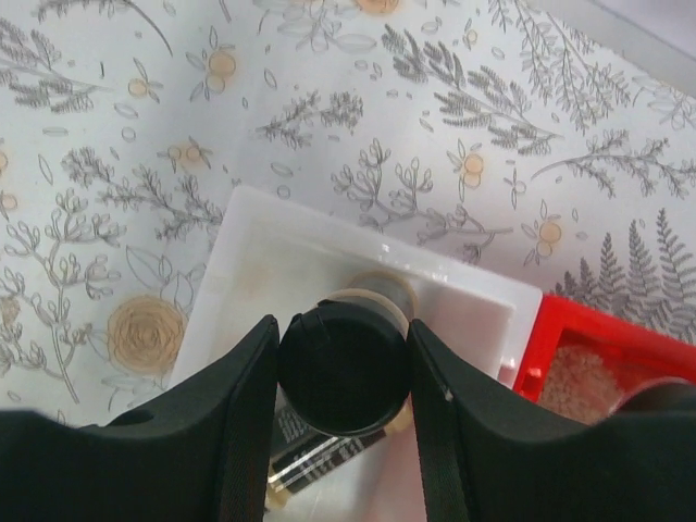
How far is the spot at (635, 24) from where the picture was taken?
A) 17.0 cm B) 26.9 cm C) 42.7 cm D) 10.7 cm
B) 26.9 cm
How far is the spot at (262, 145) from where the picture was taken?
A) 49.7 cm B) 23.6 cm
B) 23.6 cm
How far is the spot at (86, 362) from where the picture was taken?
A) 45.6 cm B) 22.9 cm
B) 22.9 cm
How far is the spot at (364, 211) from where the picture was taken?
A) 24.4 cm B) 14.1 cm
A) 24.4 cm
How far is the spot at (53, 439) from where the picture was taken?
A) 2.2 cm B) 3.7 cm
B) 3.7 cm
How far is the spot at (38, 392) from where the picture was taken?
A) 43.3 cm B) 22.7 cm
B) 22.7 cm
